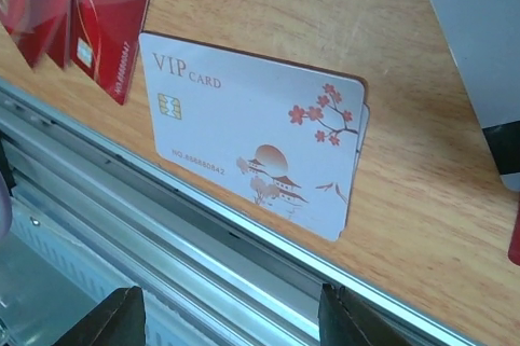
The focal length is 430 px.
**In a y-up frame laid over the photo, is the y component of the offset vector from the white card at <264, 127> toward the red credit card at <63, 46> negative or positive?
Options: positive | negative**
positive

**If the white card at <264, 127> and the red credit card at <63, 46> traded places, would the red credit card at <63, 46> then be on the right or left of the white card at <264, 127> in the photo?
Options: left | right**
right

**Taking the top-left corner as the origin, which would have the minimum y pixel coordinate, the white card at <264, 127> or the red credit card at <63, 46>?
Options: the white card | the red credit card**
the red credit card

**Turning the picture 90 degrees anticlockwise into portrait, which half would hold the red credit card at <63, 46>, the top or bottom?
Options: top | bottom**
bottom

